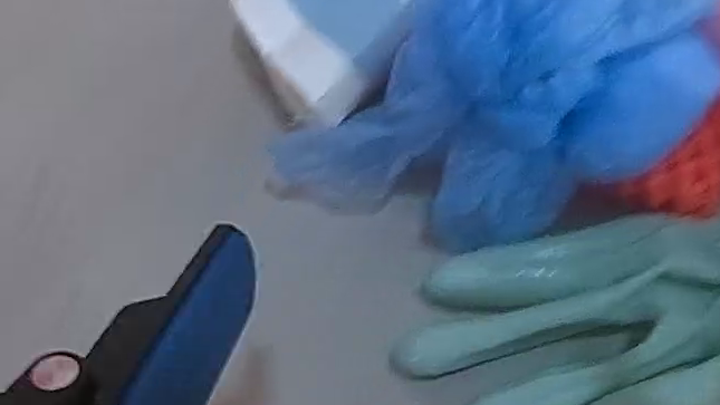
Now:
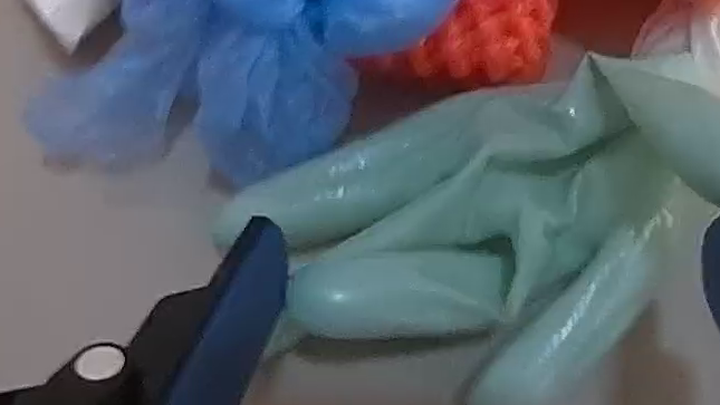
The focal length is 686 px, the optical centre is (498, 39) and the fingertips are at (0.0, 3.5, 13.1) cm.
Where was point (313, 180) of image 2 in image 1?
[519, 258]
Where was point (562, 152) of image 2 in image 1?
[718, 278]
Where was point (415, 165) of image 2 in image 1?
[602, 263]
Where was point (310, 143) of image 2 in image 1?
[523, 230]
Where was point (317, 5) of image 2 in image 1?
[563, 136]
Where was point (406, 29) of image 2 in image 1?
[630, 169]
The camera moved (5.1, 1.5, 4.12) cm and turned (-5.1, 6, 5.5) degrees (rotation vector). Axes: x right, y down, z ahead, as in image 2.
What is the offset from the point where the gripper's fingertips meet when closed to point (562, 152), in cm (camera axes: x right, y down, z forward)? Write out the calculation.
Same point in image 1: (718, 278)
Lens distortion: too large to triangulate
Estimated depth ≈ 13.9 cm
Right of the camera = (x - centre x) * depth / focal length = (562 - 498) * 13.9 / 686 = 1.3 cm
Down from the camera = (y - centre y) * depth / focal length = (152 - 39) * 13.9 / 686 = 2.3 cm
From the fingertips = (right, down, depth) - fingertips = (1.3, 2.3, 13.9) - (0.0, 3.5, 13.1) = (1.3, -1.2, 0.8) cm
Between the fingers? maybe
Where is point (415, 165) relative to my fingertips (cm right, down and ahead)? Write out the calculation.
Same point in image 1: (602, 263)
Lens distortion: too large to triangulate
Estimated depth ≈ 14.3 cm
Right of the camera = (x - centre x) * depth / focal length = (415 - 498) * 14.3 / 686 = -1.7 cm
Down from the camera = (y - centre y) * depth / focal length = (165 - 39) * 14.3 / 686 = 2.6 cm
From the fingertips = (right, down, depth) - fingertips = (-1.7, 2.6, 14.3) - (0.0, 3.5, 13.1) = (-1.7, -0.9, 1.2) cm
Between the fingers? maybe
